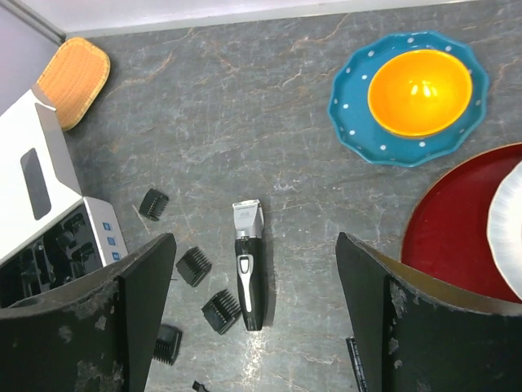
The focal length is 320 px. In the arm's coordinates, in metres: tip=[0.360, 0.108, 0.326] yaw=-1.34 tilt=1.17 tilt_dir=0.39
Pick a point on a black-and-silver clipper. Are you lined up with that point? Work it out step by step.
Black-and-silver clipper: pixel (249, 220)
Spot straight below the gripper: (342, 270)
Offset right in the image: about -0.121 m
Offset up in the image: about 0.072 m
Image right, in the arm's axes = (cos(yaw), sin(yaw)) = (cos(-1.34), sin(-1.34)) = (0.229, -0.973)
Image up, in the arm's axes = (-sin(yaw), cos(yaw)) = (0.973, 0.229)
Move = offset right * image right + offset up * image up = -0.121 * (0.229, -0.973) + 0.072 * (0.973, 0.229) = (0.042, 0.134) m
New position = tip + move = (0.360, 0.108) + (0.042, 0.134) = (0.402, 0.242) m
Length of the move = sqrt(0.042^2 + 0.134^2) = 0.140 m
Lined up (within 0.02 m)? 0.140 >= 0.02, so no
